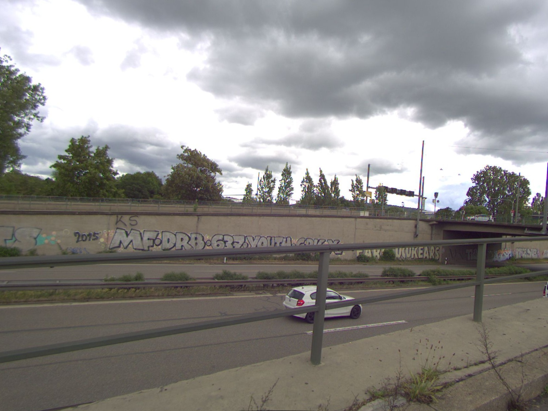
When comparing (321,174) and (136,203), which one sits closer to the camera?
(136,203)

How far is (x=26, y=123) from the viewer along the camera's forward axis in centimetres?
4311

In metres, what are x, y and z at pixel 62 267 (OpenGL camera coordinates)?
(-14.88, -4.19, -23.94)

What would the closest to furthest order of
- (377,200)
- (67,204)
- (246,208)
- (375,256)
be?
(67,204)
(246,208)
(375,256)
(377,200)

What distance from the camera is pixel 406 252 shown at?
51.5 meters

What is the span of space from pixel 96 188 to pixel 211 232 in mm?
14988

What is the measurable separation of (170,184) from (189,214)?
12.4 m

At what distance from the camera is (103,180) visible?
1469 inches

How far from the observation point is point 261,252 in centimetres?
3810

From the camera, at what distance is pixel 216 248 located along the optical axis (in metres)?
35.7

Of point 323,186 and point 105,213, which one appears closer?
point 105,213

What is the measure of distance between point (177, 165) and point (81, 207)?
529 inches

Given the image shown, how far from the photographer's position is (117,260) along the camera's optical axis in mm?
28410

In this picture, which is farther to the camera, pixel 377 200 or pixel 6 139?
pixel 377 200

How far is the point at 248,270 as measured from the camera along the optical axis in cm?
2885

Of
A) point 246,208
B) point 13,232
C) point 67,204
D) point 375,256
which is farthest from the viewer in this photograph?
point 375,256

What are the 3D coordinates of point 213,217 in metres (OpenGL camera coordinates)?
(-6.27, -1.22, -35.28)

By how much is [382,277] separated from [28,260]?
27.3 meters

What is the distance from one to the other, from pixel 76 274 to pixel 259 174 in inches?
1580

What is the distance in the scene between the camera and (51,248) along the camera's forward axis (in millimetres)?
28160

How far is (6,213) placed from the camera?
2676cm

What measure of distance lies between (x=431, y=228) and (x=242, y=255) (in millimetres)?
34350

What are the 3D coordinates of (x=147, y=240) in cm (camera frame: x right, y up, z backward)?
(-1191, -314, -3197)
